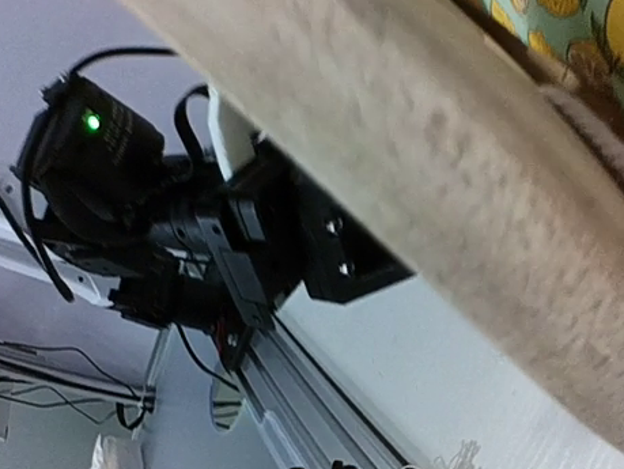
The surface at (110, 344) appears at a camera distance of 70.9 centimetres.
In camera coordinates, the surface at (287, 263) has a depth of 19.3 centimetres.
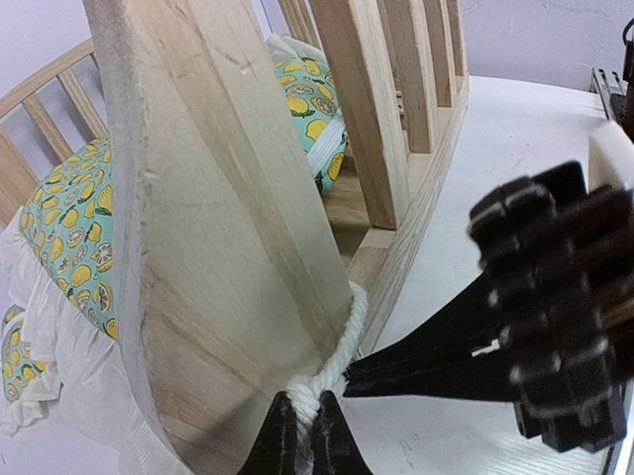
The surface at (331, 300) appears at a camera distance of 12.3 centimetres.
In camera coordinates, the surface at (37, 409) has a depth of 27.3 centimetres.
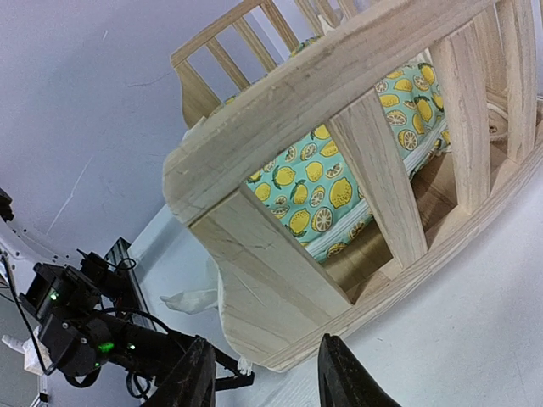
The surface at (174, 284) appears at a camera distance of 55.8 centimetres.
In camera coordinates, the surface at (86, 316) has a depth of 24.0 centimetres.
